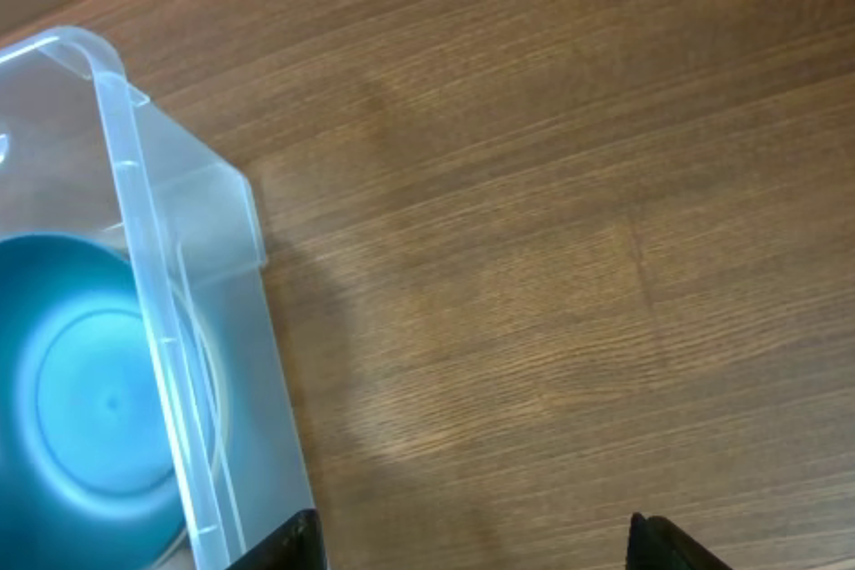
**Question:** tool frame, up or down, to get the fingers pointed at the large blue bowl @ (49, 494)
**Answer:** down

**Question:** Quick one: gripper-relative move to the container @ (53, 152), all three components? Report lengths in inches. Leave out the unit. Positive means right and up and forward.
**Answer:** -9.6, 0.9, 10.2

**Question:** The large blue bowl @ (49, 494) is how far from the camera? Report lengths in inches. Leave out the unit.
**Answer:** 14.2

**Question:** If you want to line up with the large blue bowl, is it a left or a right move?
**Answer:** left

